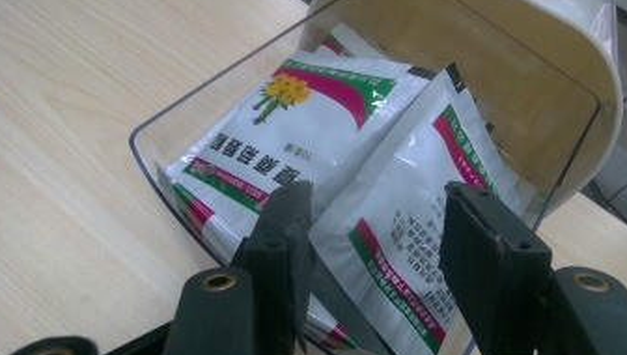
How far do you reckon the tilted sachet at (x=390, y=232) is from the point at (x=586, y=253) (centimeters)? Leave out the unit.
38.2

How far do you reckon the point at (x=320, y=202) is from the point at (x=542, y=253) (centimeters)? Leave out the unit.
5.4

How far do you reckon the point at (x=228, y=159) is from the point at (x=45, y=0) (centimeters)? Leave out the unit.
34.9

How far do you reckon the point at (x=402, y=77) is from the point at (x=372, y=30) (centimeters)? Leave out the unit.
9.7

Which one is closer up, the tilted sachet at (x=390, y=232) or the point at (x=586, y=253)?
tilted sachet at (x=390, y=232)

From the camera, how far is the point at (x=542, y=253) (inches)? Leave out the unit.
2.6

